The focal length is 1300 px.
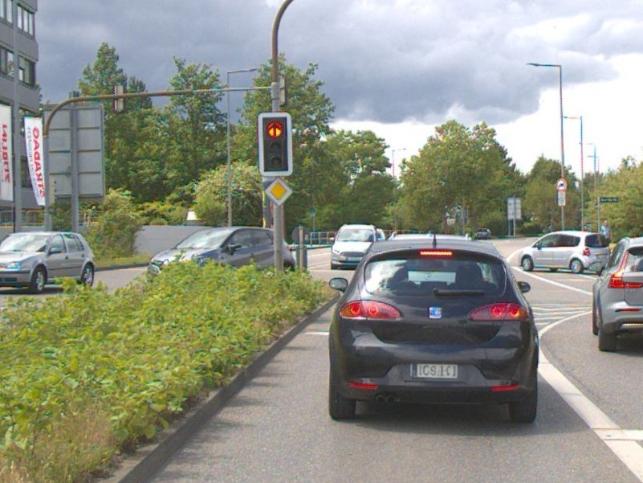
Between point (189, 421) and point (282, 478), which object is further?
point (189, 421)

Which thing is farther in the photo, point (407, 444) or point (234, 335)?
point (234, 335)

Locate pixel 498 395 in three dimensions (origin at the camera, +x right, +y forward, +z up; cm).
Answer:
(137, 998, -114)

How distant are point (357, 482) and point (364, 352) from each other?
2.24 metres

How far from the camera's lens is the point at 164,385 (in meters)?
8.88

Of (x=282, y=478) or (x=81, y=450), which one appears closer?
(x=81, y=450)

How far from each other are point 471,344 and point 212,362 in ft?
6.65

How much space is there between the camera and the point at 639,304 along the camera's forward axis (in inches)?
636

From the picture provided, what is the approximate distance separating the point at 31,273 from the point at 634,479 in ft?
81.6

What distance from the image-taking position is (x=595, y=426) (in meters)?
10.4

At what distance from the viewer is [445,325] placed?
1011cm

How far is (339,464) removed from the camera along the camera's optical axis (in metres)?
8.64

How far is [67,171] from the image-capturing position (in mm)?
49309

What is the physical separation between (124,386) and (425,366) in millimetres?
2327

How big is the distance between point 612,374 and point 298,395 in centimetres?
397

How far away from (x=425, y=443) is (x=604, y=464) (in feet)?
4.59

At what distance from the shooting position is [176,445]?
29.2 feet

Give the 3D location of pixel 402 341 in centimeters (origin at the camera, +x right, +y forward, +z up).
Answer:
(64, 1012, -75)

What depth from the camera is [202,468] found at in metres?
8.57

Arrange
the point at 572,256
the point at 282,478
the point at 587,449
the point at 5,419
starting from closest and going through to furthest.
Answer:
1. the point at 5,419
2. the point at 282,478
3. the point at 587,449
4. the point at 572,256

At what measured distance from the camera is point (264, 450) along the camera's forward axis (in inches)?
365

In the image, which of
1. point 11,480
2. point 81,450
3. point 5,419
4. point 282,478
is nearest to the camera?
point 11,480

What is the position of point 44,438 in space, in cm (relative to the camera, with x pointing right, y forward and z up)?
(-154, 738, -104)
